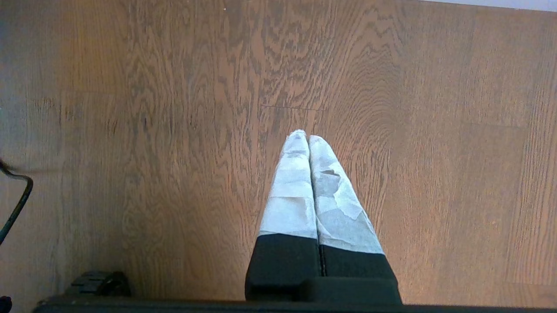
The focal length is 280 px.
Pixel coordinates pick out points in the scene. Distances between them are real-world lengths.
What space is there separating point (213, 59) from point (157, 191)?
29.0 cm

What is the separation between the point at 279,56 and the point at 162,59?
0.229m

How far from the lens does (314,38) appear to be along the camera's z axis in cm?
54.1

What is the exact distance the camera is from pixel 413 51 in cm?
54.6

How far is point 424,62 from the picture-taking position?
0.549 metres

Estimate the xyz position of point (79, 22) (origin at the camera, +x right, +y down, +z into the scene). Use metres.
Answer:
(-0.388, -0.261, 0.533)

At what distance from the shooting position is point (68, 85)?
546mm

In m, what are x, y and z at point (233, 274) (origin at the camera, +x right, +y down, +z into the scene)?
(-0.101, 0.248, 0.593)

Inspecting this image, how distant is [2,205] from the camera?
1.866 ft

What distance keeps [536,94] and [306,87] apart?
46.9cm

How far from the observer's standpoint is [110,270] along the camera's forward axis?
0.588m

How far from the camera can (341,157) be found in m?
0.568

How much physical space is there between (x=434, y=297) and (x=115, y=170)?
2.405 feet

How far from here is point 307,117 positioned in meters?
0.558

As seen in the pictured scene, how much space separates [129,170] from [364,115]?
0.489 meters

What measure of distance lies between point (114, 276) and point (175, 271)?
0.115m

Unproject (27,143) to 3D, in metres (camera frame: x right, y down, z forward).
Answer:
(-0.511, -0.028, 0.557)

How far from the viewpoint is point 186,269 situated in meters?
0.591
